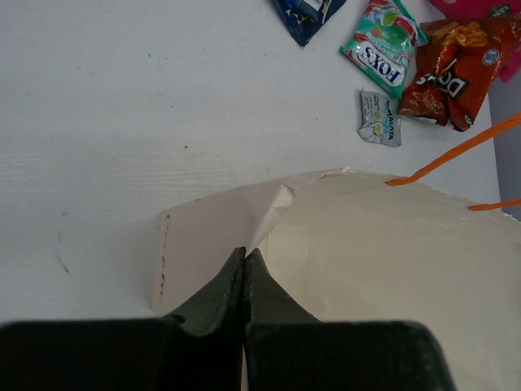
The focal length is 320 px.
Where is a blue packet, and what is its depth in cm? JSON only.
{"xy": [301, 26], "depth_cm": 46.4}
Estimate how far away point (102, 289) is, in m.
0.322
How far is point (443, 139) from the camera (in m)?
0.623
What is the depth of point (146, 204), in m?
0.349
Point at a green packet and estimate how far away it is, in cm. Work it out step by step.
Position in the image: (387, 34)
Edges: (358, 25), (410, 58)
Size in the image = √((410 - 358)² + (58 - 25)²) = 62 px
Real size ≈ 10.3 cm
Depth = focal length × real size / size in the image = 320 × 10.3 / 62 = 53.2 cm
